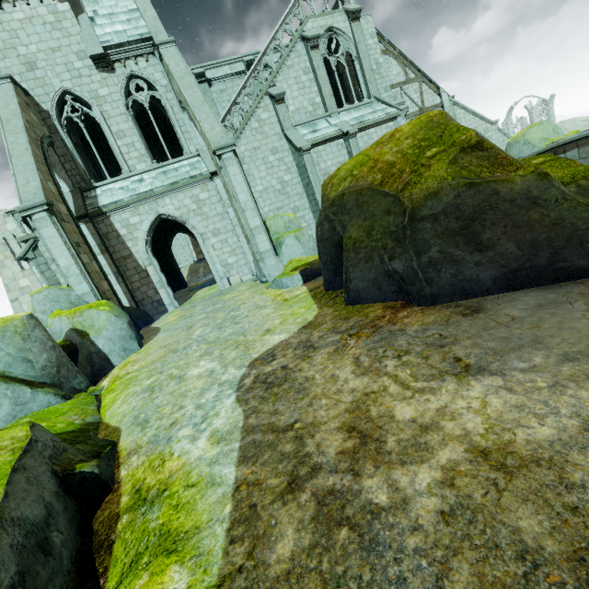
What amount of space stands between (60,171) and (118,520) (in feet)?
53.8

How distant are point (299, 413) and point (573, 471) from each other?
96.0 inches

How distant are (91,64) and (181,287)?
52.2 feet

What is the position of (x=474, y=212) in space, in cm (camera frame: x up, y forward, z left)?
(133, 476, -291)

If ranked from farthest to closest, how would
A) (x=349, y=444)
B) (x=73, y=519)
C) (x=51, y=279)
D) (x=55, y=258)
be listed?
(x=51, y=279)
(x=55, y=258)
(x=73, y=519)
(x=349, y=444)

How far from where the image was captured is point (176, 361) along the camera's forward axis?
24.0ft

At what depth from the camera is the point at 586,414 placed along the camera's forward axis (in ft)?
7.47

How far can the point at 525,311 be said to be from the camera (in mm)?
3848

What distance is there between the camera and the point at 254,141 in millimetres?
17344

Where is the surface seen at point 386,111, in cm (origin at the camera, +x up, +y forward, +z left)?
(1138, 1834, -576)

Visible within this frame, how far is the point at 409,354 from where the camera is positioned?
153 inches

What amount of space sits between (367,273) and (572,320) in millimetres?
3240

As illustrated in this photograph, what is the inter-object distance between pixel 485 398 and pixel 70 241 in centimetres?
1303

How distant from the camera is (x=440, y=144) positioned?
5996mm

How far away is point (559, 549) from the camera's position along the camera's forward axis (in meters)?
1.63

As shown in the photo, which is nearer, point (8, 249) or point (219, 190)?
point (219, 190)

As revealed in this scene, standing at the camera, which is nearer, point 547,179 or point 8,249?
point 547,179

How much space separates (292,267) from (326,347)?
6.65m

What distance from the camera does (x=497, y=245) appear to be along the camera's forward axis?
456 centimetres

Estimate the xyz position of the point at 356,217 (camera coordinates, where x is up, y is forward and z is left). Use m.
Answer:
(1.71, 6.57, -1.39)

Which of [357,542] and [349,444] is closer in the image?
[357,542]

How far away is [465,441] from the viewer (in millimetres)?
2443

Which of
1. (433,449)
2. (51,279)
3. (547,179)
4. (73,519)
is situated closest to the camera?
(433,449)
